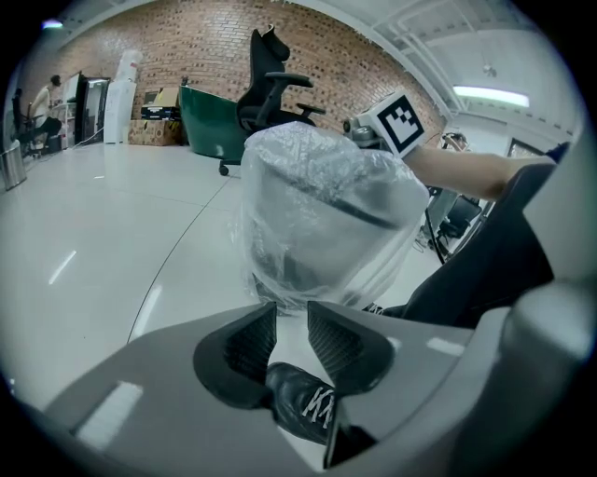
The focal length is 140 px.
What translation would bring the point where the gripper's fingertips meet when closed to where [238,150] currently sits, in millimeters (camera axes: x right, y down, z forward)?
(-548, -886, 1060)

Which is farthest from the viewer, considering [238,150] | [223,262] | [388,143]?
[238,150]

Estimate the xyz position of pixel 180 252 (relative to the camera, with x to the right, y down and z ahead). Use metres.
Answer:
(-0.294, 0.041, 0.303)

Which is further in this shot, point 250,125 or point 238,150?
point 238,150

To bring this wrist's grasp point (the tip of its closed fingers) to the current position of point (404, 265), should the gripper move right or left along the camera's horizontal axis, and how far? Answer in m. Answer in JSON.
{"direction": "right", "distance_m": 0.657}

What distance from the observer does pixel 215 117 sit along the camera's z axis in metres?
0.921

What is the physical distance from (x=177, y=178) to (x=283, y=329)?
34.49 inches

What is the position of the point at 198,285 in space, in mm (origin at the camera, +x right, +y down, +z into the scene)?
(-209, 105, 262)

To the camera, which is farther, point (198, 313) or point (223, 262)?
point (223, 262)

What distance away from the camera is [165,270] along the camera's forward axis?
0.821 ft

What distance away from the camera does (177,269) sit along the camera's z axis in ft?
0.875

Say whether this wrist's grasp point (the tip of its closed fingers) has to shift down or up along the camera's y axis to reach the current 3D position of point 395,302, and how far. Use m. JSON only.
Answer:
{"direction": "down", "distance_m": 0.193}

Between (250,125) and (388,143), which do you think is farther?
(250,125)

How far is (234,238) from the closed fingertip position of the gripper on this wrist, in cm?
37.2

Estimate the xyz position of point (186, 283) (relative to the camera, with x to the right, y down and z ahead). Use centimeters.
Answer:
(-23.5, 10.1, 25.3)

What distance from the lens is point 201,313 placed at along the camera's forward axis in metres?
0.222

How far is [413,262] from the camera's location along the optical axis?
0.838 m

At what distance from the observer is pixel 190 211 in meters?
0.443

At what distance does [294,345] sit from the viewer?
0.239 m

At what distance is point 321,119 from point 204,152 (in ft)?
4.996

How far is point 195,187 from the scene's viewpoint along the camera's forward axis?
0.590 meters

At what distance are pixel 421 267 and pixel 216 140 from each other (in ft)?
6.659

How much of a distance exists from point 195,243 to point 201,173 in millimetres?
672

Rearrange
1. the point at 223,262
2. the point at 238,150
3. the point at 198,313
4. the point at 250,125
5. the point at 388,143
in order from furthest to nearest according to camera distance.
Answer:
1. the point at 238,150
2. the point at 250,125
3. the point at 223,262
4. the point at 198,313
5. the point at 388,143

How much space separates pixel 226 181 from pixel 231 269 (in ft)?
2.198

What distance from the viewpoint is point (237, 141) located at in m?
1.106

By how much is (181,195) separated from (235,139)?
0.939 meters
